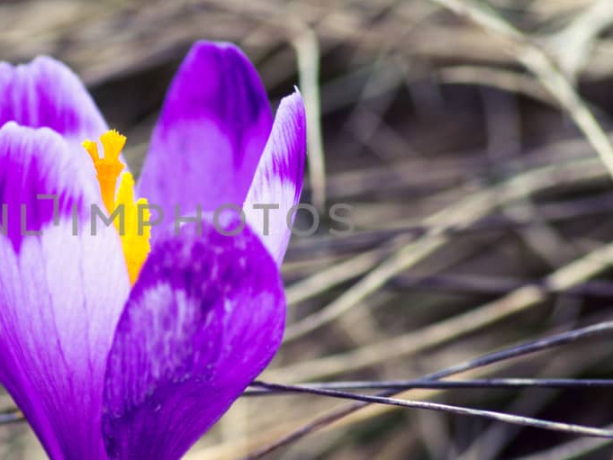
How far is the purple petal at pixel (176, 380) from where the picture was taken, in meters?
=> approximately 0.155 metres
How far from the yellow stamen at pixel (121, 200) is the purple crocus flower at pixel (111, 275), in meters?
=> approximately 0.012 metres
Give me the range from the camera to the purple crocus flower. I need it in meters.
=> approximately 0.158 metres
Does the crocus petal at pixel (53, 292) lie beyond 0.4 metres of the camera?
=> nope
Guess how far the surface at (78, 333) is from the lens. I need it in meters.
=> approximately 0.158 metres
